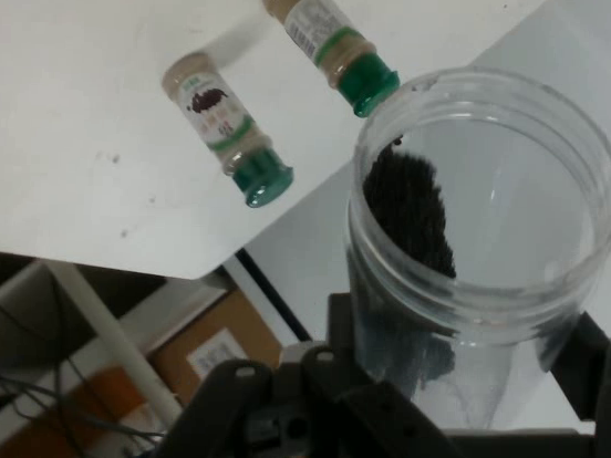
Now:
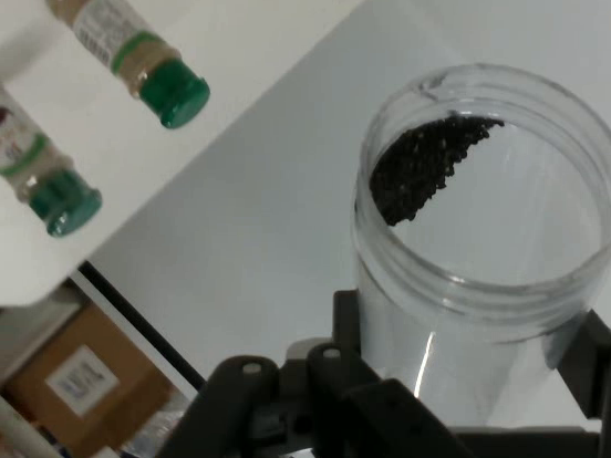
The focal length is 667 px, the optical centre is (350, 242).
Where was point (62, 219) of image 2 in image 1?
[260, 192]
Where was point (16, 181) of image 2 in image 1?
[224, 156]
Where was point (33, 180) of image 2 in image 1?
[239, 156]
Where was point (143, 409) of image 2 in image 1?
hidden
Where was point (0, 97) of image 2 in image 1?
[216, 81]
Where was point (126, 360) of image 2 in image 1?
[262, 345]
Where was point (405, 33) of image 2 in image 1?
[569, 48]
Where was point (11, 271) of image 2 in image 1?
[186, 245]
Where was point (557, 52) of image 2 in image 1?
out of view
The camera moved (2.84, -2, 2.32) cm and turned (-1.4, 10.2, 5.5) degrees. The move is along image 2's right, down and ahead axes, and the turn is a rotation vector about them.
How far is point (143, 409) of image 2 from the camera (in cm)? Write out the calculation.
Same point in image 1: hidden, so can't triangulate
Depth ≈ 127.4 cm
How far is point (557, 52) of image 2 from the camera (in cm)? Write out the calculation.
Same point in image 1: out of view, so can't triangulate
Depth ≈ 94.2 cm
